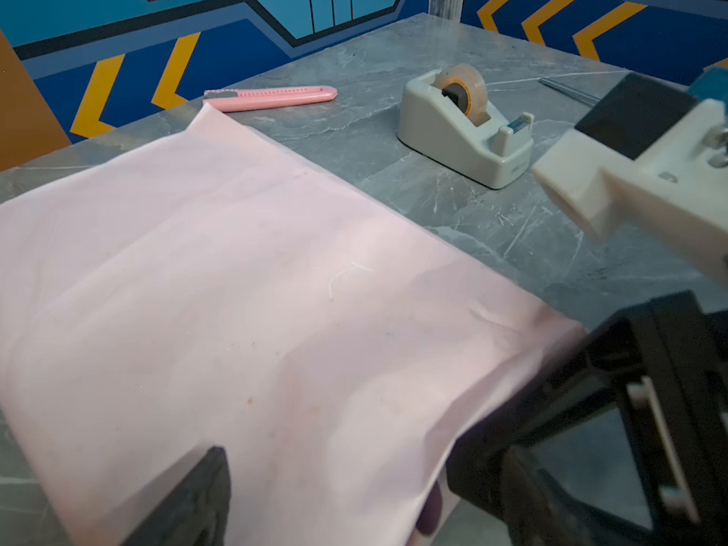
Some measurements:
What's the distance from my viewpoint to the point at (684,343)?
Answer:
Close to 8.5 centimeters.
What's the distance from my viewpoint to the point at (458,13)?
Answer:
Close to 62.4 centimeters.
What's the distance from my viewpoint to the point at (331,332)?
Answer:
Close to 14.9 centimeters.
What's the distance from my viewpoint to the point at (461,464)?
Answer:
Close to 12.9 centimeters.
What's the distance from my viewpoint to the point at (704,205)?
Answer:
Close to 10.7 centimeters.
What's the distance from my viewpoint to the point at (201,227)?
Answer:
Close to 17.6 centimeters.
